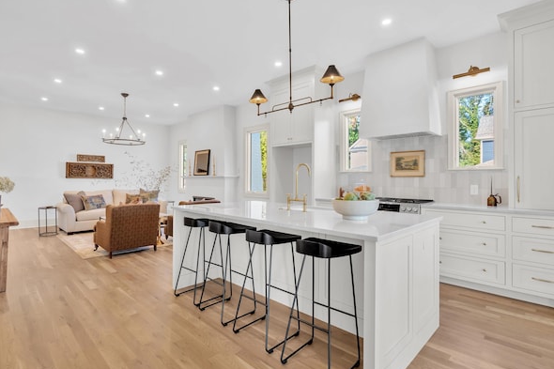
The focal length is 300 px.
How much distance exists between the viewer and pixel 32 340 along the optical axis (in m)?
2.17

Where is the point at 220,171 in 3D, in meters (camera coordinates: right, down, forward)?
(-1.37, -0.32, 7.02)

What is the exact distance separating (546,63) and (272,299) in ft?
11.9

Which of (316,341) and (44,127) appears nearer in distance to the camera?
(316,341)

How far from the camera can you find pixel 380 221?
2.17 m

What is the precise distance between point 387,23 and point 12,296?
4.96 metres

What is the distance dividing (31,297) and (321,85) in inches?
184

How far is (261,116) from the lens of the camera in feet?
21.2

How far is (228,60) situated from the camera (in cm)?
438

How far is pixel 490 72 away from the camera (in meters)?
3.65

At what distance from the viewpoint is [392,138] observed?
14.1 feet

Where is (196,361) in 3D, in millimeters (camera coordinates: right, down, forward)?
(-537, 1183, 1958)

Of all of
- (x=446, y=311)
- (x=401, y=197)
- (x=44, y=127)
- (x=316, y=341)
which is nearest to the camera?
(x=316, y=341)

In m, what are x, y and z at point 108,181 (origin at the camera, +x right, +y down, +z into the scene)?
(-4.68, -0.08, 8.07)

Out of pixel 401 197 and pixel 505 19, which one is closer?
pixel 505 19

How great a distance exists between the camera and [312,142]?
4.78 m

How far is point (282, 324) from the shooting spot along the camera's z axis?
251 cm

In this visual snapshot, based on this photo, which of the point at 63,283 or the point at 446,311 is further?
the point at 63,283

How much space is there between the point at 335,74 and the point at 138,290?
9.93 ft

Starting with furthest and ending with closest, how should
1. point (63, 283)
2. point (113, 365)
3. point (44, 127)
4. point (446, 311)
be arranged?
point (44, 127), point (63, 283), point (446, 311), point (113, 365)

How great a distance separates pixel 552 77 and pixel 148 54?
4724 mm

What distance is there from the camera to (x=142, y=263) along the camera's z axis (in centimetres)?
422

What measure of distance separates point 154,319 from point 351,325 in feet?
5.46
